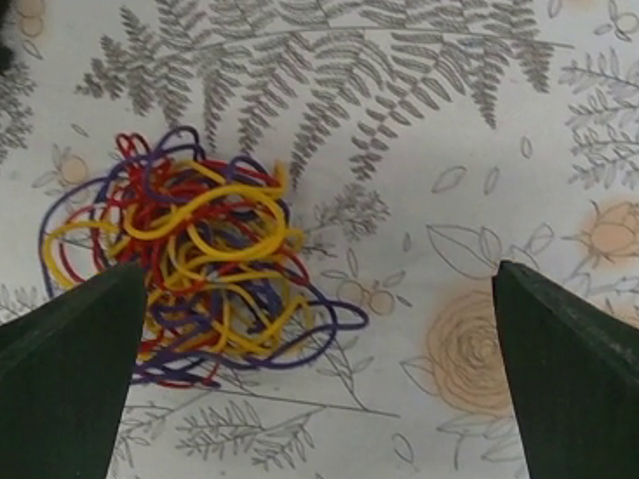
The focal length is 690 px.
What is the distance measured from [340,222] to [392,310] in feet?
0.111

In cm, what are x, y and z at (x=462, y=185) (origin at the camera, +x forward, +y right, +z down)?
(21.9, 4.6, -1.8)

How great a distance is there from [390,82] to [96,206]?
10.8 centimetres

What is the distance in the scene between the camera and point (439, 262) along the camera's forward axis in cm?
22.3

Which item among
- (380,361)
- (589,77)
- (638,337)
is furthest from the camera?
(380,361)

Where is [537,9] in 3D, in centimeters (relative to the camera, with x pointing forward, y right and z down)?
(20.9, 6.8, -7.2)

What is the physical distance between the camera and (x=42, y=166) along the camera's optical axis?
0.238 m

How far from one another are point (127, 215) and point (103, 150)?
49 millimetres

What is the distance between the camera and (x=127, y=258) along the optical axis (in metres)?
0.198

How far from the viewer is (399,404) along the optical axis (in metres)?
0.231

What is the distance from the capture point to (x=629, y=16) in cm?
20.5

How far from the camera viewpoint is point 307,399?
0.235 metres

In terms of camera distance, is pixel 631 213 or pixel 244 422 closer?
pixel 631 213

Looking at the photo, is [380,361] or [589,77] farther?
[380,361]

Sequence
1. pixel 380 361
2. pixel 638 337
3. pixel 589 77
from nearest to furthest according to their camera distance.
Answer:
pixel 638 337
pixel 589 77
pixel 380 361

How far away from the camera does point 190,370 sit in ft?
0.777

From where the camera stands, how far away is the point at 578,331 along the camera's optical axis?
0.104 m

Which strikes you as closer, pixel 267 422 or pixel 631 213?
pixel 631 213

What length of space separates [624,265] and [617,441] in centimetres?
13.8

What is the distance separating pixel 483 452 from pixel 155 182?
5.38 inches

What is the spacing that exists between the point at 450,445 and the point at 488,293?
52 mm

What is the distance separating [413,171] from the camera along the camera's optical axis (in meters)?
0.221

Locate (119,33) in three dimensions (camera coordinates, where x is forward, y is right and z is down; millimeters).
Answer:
(229, -68, -70)
